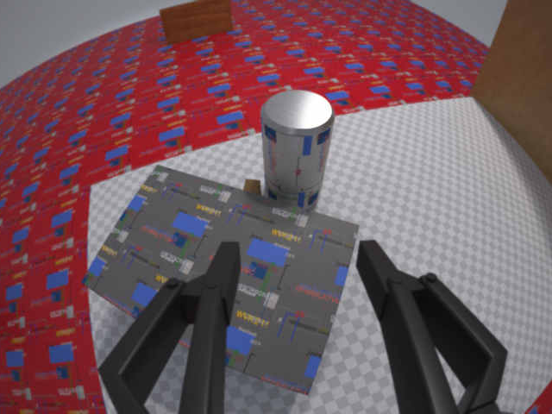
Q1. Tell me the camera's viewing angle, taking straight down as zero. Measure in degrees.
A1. 33

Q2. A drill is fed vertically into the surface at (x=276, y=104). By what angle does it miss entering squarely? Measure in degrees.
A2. 0

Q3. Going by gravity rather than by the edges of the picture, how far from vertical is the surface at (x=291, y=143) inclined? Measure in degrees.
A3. 0

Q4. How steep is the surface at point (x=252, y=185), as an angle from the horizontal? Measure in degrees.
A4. 0

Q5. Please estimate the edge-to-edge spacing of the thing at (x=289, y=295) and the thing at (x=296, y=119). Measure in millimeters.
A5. 33

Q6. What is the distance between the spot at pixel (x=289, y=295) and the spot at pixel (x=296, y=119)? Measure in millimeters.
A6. 139

